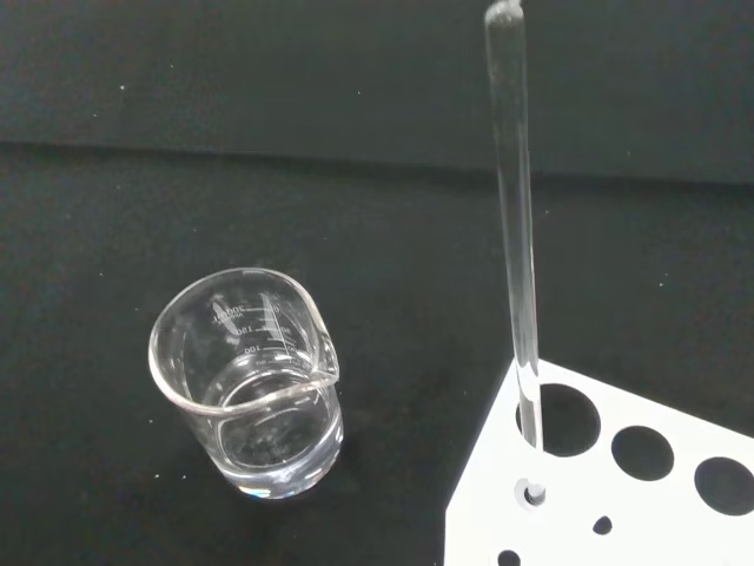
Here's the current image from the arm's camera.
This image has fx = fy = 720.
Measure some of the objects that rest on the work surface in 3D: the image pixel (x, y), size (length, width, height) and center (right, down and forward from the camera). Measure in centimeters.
1. glass beaker: [247, 356]; [6.7, 6.5, 10.0]; [-5.2, 4.9, 32.0] cm

